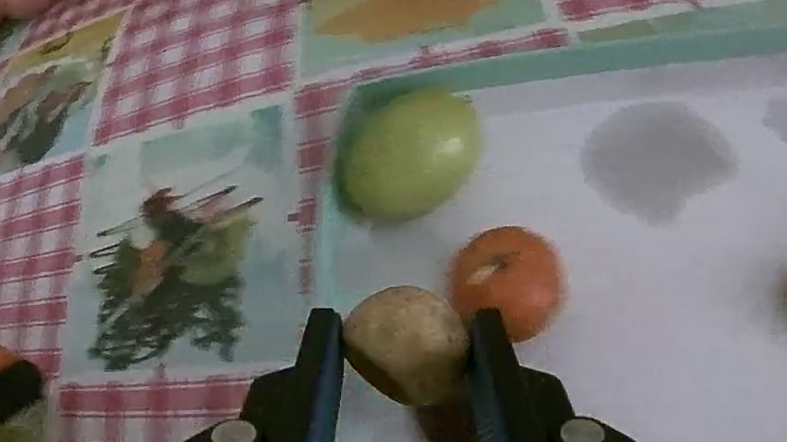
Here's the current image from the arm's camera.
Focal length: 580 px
I'm curious how wide the green apple seen at <414, 153> is. (in mm)
=> about 52 mm
